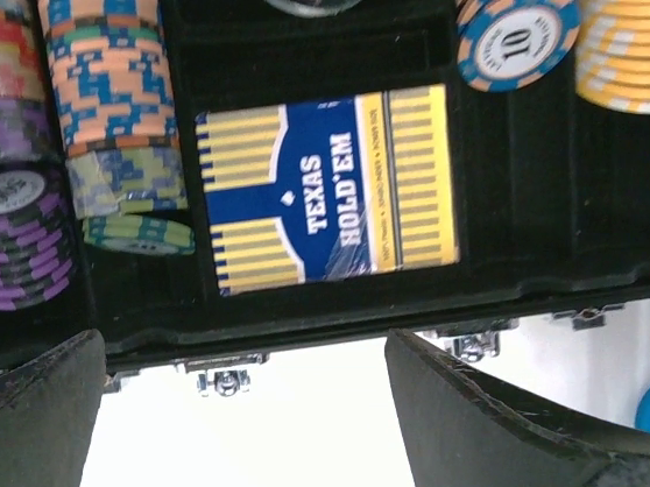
The left/right gap between the gripper fingers and the yellow disc located at 644,107 measures 13.7 centimetres right.
Along the gripper's pointing direction, the yellow disc located at 644,107 lies ahead of the fingertips by 7.3 centimetres.
